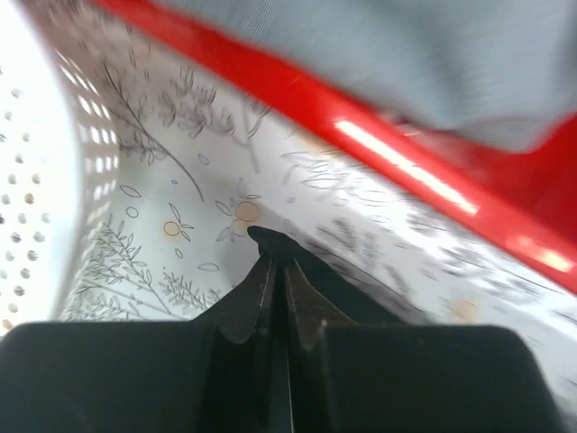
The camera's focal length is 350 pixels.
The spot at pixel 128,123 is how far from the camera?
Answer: Maybe 17.6 cm.
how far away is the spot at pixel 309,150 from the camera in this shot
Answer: Estimated at 18.0 cm.
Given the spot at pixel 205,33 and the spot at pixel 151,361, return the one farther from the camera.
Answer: That's the spot at pixel 205,33.
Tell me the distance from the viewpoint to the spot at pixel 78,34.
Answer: Looks like 16.5 cm.
